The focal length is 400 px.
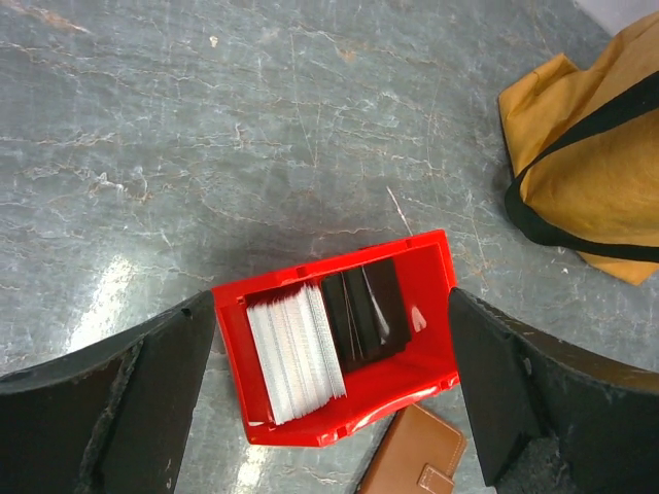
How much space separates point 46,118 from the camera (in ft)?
0.952

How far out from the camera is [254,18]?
0.359 m

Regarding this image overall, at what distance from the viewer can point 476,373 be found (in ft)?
0.396

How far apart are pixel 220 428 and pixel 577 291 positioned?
16.86 inches

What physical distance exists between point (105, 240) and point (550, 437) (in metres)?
0.309

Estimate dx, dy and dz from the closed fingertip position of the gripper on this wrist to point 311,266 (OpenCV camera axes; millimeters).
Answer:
(-14, -8, 125)

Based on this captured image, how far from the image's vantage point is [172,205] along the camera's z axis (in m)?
0.318

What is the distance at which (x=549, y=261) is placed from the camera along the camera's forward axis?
47.1cm

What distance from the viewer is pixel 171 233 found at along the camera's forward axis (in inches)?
12.43

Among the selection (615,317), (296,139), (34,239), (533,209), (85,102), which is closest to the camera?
(34,239)

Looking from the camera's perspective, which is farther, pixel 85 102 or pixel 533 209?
pixel 533 209

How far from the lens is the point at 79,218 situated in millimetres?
293

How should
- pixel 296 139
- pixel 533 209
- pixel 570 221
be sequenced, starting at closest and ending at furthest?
1. pixel 296 139
2. pixel 570 221
3. pixel 533 209

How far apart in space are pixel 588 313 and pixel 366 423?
35.9 centimetres

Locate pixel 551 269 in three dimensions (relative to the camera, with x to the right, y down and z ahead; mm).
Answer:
(254, 25, 471)

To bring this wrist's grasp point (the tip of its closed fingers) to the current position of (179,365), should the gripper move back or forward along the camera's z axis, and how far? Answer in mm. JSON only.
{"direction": "back", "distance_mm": 34}

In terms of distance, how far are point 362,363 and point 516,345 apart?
0.905 feet

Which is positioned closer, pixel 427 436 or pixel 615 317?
pixel 427 436

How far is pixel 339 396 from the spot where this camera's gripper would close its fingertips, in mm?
179

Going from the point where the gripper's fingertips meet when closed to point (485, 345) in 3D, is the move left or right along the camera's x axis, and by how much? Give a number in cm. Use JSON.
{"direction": "right", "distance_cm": 4.4}

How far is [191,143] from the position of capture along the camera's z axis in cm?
32.7

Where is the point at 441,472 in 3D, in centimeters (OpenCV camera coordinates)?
(9.7, 20.6, 36.6)

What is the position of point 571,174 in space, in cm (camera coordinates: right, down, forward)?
(22.0, -6.9, 37.2)

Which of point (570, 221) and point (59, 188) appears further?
point (570, 221)

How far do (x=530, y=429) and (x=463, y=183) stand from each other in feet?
1.225

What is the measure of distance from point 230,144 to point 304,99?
0.083 metres

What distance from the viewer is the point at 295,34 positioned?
14.67 inches
